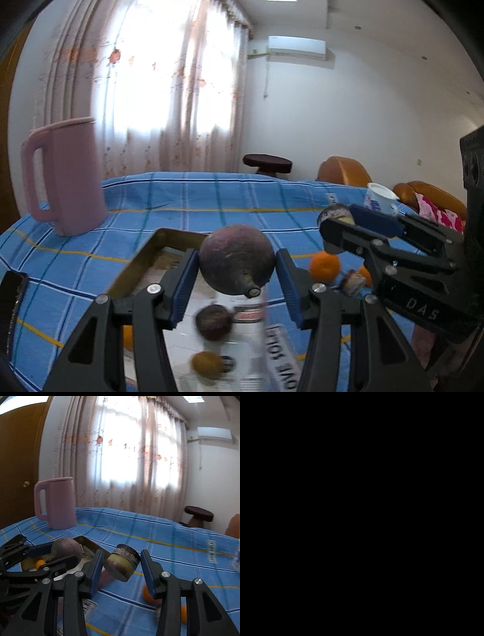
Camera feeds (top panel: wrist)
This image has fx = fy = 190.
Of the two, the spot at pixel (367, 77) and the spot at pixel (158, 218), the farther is the spot at pixel (367, 77).
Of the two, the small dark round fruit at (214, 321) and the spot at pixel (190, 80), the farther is the spot at pixel (190, 80).
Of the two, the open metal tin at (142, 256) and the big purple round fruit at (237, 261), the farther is the open metal tin.
